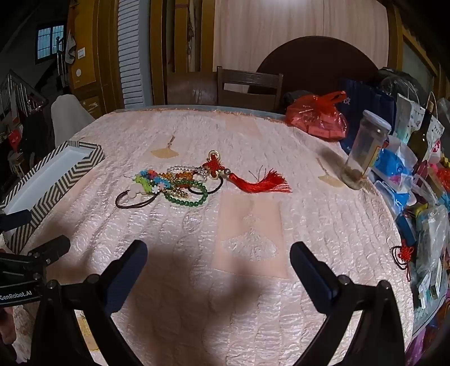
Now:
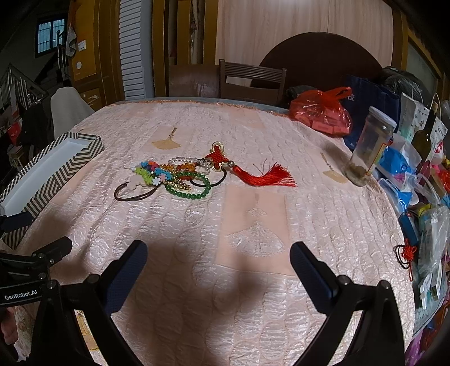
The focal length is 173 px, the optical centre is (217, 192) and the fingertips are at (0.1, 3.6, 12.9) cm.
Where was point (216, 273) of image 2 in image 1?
[212, 276]
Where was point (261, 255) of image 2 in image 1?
[256, 259]
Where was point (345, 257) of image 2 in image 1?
[340, 259]
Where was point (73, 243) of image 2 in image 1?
[76, 248]
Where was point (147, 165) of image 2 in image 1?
[146, 174]
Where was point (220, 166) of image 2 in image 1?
[217, 174]
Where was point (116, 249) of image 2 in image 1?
[117, 254]
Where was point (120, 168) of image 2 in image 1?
[121, 177]
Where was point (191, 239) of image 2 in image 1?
[189, 244]
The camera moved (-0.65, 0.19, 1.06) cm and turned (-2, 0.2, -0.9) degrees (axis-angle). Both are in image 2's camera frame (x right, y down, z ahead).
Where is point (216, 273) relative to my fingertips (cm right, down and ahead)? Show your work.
In image 1: (212, 276)
Lens distortion: small
Corrected for the turn = (212, 276) rotated by (2, -0.2, 0.9) degrees = (210, 269)
Disparity in x = 210 - 216 = -6 px, too small to triangulate
Depth by eye ≈ 17.6 cm
Right of the camera ≈ -0.1 cm
Down from the camera ≈ 8.9 cm
From the fingertips = (right, down, depth) - fingertips = (-0.1, 8.9, 17.6) - (0.1, 3.6, 12.9) = (-0.2, 5.3, 4.7) cm
Between the fingers? no
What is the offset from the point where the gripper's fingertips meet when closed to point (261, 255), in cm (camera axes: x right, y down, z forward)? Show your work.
In image 1: (256, 259)
Lens distortion: small
Corrected for the turn = (256, 259) rotated by (2, -0.2, 0.9) degrees = (254, 253)
Disparity in x = 254 - 261 = -7 px, too small to triangulate
Depth by eye ≈ 19.2 cm
Right of the camera ≈ 5.3 cm
Down from the camera ≈ 7.5 cm
From the fingertips = (right, down, depth) - fingertips = (5.3, 7.5, 19.2) - (0.1, 3.6, 12.9) = (5.2, 3.9, 6.3) cm
Between the fingers? no
